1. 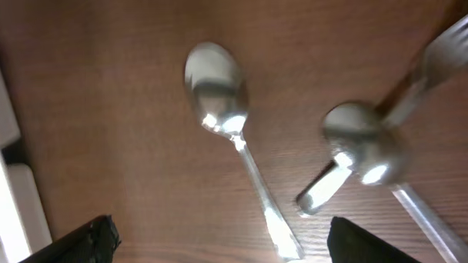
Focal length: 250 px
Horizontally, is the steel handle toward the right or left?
right
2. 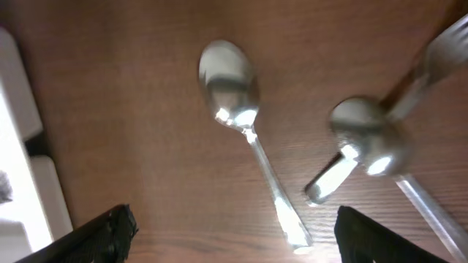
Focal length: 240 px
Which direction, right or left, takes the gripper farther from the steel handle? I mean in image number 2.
left
